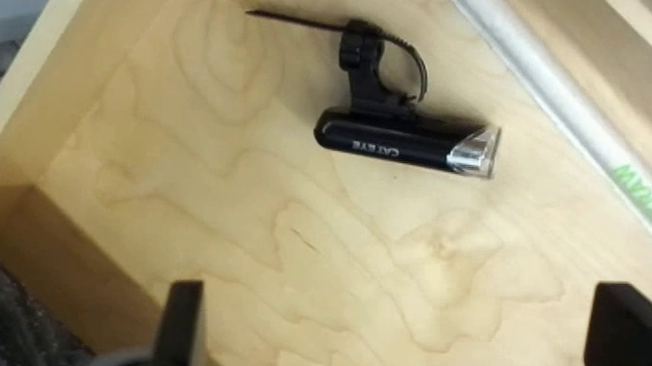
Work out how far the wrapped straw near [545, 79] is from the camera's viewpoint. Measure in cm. 33.1 cm
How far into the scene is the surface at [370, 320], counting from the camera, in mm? 407 mm
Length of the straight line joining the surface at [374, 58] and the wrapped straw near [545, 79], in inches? 3.0 in
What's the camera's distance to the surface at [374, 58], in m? 0.338 m
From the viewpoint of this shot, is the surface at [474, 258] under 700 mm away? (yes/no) yes
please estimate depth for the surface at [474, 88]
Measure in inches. 13.7 in
